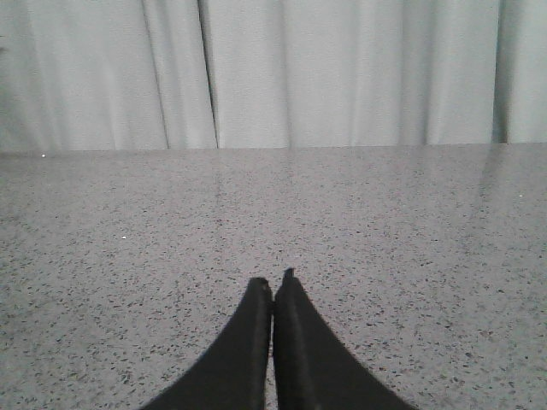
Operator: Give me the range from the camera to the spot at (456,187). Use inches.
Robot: 17.7 in
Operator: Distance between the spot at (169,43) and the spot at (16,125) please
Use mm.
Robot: 249 mm
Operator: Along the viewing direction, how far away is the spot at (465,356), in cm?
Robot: 22.5 cm
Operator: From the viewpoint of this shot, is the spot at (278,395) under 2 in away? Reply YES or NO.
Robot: NO
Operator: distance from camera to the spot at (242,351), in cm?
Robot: 7.7 cm
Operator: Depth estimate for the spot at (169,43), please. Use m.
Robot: 0.553 m
